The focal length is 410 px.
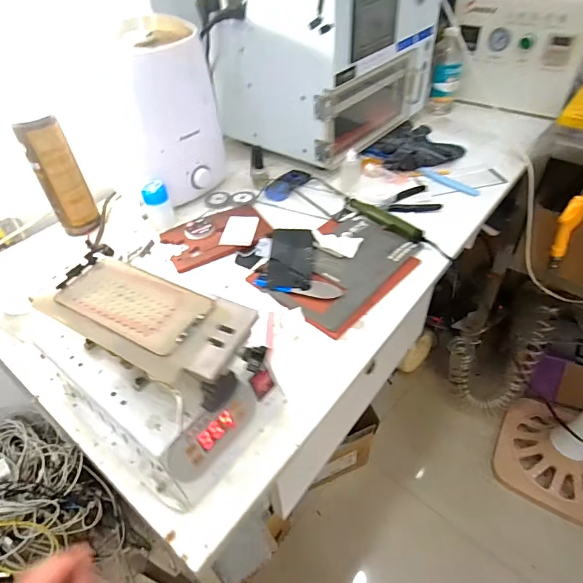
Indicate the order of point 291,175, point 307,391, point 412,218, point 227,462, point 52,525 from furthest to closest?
point 52,525 > point 291,175 > point 412,218 > point 307,391 > point 227,462

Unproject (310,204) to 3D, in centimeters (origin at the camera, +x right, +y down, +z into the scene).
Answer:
(3.2, -15.3, 72.5)

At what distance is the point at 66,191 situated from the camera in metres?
0.651

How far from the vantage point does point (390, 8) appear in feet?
2.277

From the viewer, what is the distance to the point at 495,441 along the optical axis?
1.140 meters

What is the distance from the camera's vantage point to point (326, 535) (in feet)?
3.402

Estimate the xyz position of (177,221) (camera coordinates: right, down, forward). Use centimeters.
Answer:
(-19.9, -12.2, 72.5)

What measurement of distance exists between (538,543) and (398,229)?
0.871 m

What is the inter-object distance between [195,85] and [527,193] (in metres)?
0.656

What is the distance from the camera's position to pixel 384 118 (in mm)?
856

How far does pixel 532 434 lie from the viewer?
1.105 m

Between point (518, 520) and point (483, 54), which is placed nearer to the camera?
point (483, 54)

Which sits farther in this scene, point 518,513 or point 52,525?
point 518,513

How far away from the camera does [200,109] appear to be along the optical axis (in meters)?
0.667

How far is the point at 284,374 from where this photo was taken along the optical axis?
0.483 meters

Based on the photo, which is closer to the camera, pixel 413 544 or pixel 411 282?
pixel 411 282

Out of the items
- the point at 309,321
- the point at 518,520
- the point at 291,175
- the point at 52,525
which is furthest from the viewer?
the point at 518,520

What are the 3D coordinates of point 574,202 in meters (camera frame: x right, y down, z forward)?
(0.506, -0.159, 0.742)

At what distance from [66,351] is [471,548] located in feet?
3.489

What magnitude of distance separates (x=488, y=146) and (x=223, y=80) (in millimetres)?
543

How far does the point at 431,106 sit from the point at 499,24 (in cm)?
20.2

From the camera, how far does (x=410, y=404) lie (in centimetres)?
129.9

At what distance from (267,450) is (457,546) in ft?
2.917
